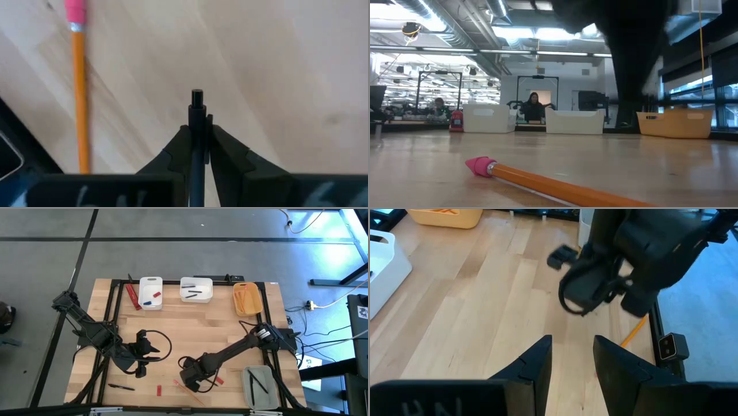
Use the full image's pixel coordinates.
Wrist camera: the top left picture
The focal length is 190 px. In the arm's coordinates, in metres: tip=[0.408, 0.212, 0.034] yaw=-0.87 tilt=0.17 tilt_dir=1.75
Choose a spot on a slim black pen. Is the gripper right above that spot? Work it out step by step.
Slim black pen: at (197, 106)
Going straight down, the gripper lands at: (201, 134)
Gap right in the picture ≈ -0.002 m
Gap up in the picture ≈ 0.019 m
Picture right, in the arm's axes = (cos(yaw), sin(yaw)) = (cos(-0.87), sin(-0.87)) = (0.645, -0.764)
Picture up, in the arm's axes = (-sin(yaw), cos(yaw)) = (0.764, 0.645)
Move = gap right × picture right + gap up × picture up = -0.002 × (0.645, -0.764) + 0.019 × (0.764, 0.645) = (0.013, 0.014) m
New position = tip + move = (0.408, 0.212) + (0.013, 0.014) = (0.421, 0.226) m
Length of the move = √(0.013² + 0.014²) = 0.019 m
Lined up (within 0.02 m)? 0.019 < 0.02, so yes
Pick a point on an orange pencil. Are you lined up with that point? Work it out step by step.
Orange pencil: at (79, 98)
Going straight down, the gripper lands at: (201, 134)
Gap right in the picture ≈ -0.105 m
Gap up in the picture ≈ 0.009 m
Picture right, in the arm's axes = (cos(yaw), sin(yaw)) = (cos(-0.87), sin(-0.87)) = (0.645, -0.764)
Picture up, in the arm's axes = (-sin(yaw), cos(yaw)) = (0.764, 0.645)
Move = gap right × picture right + gap up × picture up = -0.105 × (0.645, -0.764) + 0.009 × (0.764, 0.645) = (-0.061, 0.086) m
New position = tip + move = (0.408, 0.212) + (-0.061, 0.086) = (0.347, 0.298) m
Length of the move = √((-0.061)² + 0.086²) = 0.105 m
Lined up (within 0.02 m)? 0.105 ≥ 0.02, so no
